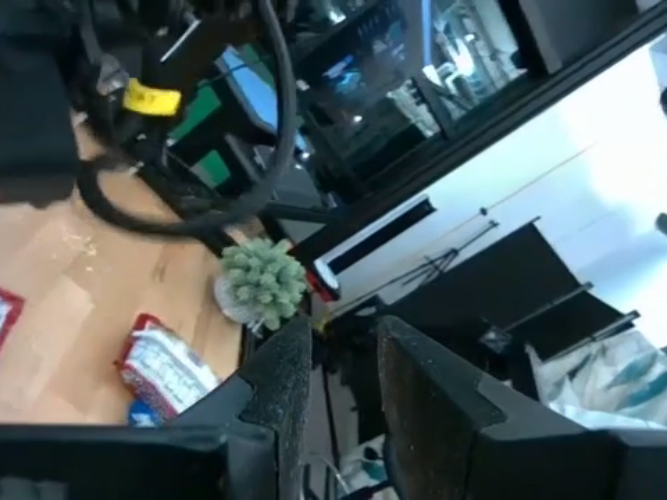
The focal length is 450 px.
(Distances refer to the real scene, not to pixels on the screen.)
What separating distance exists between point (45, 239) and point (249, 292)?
280 millimetres

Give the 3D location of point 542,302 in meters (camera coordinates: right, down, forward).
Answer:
(1.203, 0.302, 2.682)

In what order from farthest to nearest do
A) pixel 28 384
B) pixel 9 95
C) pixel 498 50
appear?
pixel 498 50 > pixel 28 384 > pixel 9 95

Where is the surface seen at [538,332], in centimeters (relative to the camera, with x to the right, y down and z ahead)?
(113.0, 45.9, 256.5)

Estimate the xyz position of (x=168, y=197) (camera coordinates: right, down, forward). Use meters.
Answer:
(-0.283, -0.089, 0.753)

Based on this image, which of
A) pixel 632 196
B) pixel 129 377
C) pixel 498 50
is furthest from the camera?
pixel 498 50

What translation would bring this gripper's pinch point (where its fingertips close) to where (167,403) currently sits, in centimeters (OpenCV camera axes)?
(-17.7, 14.1, 34.9)

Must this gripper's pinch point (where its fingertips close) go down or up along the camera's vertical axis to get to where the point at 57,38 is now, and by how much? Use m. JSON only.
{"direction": "up", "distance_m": 0.114}

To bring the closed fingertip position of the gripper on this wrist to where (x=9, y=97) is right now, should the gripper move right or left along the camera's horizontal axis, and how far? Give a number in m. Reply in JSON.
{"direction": "left", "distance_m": 0.136}

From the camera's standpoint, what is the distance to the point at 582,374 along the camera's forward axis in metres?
2.24

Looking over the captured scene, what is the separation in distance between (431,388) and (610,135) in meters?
3.51

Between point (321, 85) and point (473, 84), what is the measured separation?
2.85 m

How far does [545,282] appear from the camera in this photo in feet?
9.02

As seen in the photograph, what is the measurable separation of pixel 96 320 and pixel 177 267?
212mm

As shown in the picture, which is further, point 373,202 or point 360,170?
point 360,170

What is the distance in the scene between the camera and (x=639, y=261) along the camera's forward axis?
3.21 metres

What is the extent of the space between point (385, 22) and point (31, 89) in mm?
1001

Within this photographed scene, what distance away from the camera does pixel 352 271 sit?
3.46 m

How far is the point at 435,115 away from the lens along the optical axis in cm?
362.4

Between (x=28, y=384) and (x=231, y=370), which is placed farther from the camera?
(x=231, y=370)

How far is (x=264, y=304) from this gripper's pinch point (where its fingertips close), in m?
0.58

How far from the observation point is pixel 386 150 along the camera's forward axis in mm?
3804

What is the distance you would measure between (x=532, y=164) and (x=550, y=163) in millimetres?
112

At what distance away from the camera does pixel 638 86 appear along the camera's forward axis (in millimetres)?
2914

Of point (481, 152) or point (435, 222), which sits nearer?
point (481, 152)

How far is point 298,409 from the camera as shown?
0.07m

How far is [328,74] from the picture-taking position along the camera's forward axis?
1.10 meters
